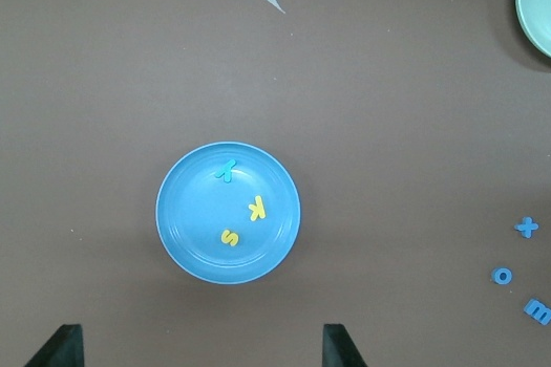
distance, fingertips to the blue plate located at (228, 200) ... 41 cm
